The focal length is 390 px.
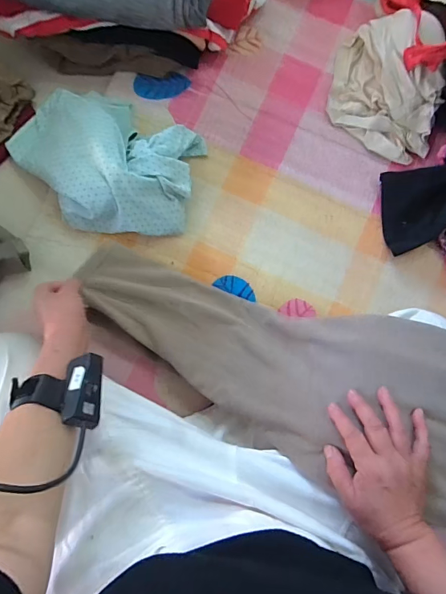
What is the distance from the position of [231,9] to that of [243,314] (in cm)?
48.6

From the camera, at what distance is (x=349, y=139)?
634 mm

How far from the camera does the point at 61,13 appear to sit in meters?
0.584

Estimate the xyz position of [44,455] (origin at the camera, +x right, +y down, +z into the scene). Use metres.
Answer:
(-0.156, 0.140, 0.341)

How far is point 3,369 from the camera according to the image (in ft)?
1.516

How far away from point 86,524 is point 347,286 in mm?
465

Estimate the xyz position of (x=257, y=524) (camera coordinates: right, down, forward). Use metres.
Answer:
(0.036, 0.232, 0.389)

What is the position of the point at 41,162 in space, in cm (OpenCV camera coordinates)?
(-26.7, -19.8, 58.6)

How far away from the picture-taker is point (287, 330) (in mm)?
503

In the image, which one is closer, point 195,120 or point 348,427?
point 348,427

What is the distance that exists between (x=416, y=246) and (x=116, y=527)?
554 mm

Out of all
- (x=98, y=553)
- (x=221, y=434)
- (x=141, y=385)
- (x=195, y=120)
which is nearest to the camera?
(x=98, y=553)

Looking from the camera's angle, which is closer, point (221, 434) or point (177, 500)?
point (177, 500)

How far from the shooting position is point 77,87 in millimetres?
661

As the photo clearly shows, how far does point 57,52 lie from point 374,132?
0.532m

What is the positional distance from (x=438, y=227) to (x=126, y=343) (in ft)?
1.670

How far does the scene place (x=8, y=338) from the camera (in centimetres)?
49.3

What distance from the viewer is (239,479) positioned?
430 mm

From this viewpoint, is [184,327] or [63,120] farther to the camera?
[63,120]

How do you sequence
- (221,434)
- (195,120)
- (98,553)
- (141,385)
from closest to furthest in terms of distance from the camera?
(98,553), (221,434), (141,385), (195,120)

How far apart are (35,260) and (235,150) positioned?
0.361m

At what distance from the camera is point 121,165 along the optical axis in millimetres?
547

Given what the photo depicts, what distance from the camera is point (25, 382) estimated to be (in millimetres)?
392
